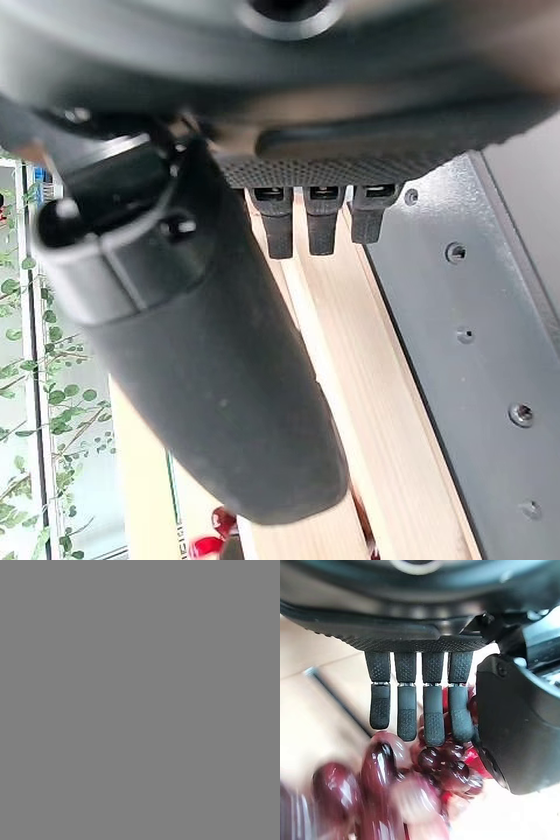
Please tell me the depth of the point at [414, 732] as seen from the camera.
Options: 0.124 m | 0.255 m
0.124 m
Is the point at [377, 828] more in the foreground than the point at [472, 793]?
Options: Yes | No
Yes
Which sits in front relative to the camera, the point at [406, 619] or the point at [308, 827]?
Options: the point at [308, 827] | the point at [406, 619]
the point at [406, 619]
If I'm looking through this camera, how far away is the point at [407, 644]?
Options: 0.091 m | 0.927 m | 0.428 m | 0.198 m
0.091 m
how far is the point at [377, 828] from the point at [387, 778] in real life
Options: 0.013 m | 0.025 m
0.025 m
Estimate how far from the lens the point at [387, 778] is.
Options: 0.097 m | 0.210 m
0.097 m
